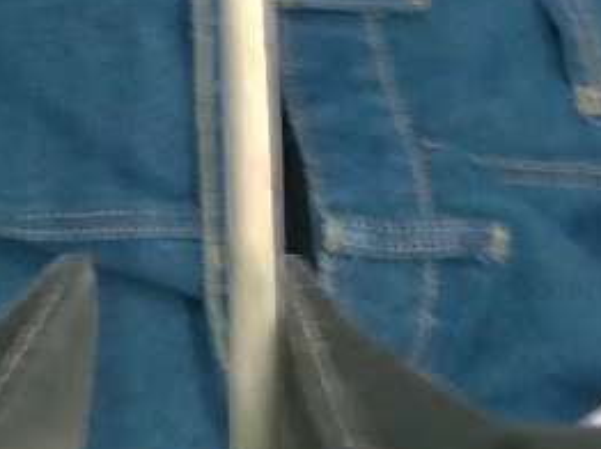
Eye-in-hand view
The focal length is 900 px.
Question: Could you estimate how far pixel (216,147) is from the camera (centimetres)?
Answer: Pixel (216,147) sits about 33 cm away.

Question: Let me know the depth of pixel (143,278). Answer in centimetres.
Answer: That's 32 cm.

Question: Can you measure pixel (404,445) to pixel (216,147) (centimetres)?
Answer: The distance is about 26 cm.

